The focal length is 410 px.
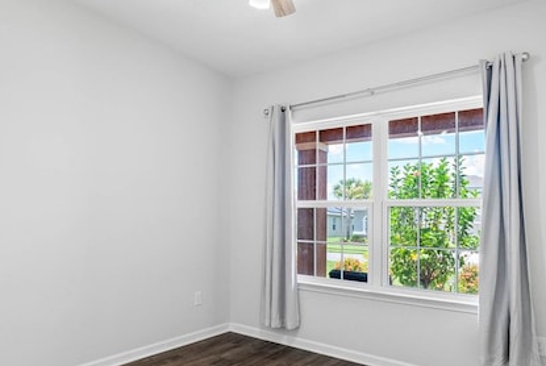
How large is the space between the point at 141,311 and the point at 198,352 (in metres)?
0.63

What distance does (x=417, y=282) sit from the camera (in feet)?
10.9

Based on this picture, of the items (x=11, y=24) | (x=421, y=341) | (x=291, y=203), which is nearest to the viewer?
(x=11, y=24)

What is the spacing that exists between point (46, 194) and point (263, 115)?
221cm

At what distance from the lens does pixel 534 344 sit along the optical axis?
8.67 ft

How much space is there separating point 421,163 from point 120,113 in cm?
245

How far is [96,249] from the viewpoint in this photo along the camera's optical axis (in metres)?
2.99

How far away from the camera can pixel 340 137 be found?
3.81 meters

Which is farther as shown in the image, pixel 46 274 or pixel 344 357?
pixel 344 357

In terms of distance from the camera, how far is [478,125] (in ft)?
10.5

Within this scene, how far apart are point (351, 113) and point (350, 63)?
1.45 feet

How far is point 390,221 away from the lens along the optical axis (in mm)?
3482

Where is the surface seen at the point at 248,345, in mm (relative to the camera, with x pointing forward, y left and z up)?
(3719, 239, -1514)

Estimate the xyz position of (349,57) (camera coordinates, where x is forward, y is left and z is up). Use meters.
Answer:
(3.69, -0.65, 1.09)

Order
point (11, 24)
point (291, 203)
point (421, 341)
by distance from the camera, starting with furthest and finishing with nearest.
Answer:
point (291, 203) → point (421, 341) → point (11, 24)

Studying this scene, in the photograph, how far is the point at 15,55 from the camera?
2.56 m

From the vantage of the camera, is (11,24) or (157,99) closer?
(11,24)

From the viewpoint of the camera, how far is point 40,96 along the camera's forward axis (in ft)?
8.80

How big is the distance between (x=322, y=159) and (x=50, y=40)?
2.43m

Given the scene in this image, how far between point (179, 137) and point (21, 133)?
1.44m

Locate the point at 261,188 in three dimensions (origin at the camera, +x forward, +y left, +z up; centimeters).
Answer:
(412, 13, -6)

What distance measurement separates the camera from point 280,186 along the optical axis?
3859 mm
